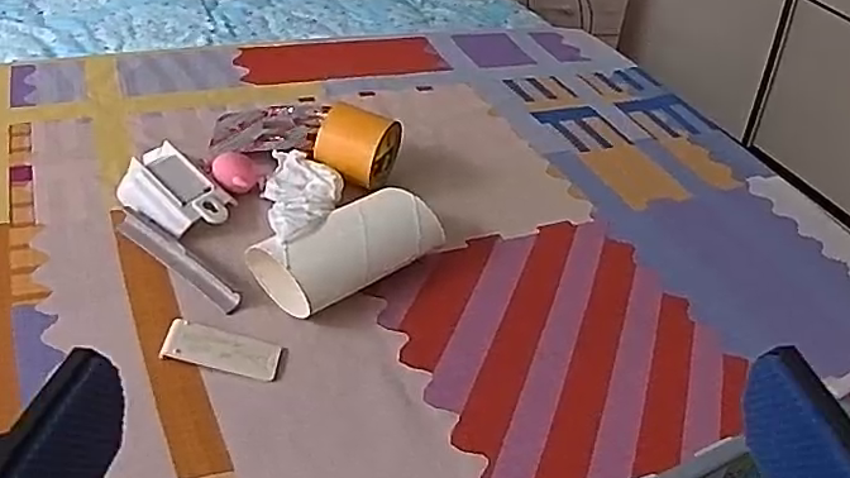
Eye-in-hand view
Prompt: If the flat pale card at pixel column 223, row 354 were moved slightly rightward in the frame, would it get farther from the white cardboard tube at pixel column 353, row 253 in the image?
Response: No

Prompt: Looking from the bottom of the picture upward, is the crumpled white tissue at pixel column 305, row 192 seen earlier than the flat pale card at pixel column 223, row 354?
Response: No

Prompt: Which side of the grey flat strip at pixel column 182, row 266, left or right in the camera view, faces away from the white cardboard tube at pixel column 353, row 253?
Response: Left

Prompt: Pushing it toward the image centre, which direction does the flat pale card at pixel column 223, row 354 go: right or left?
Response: Right

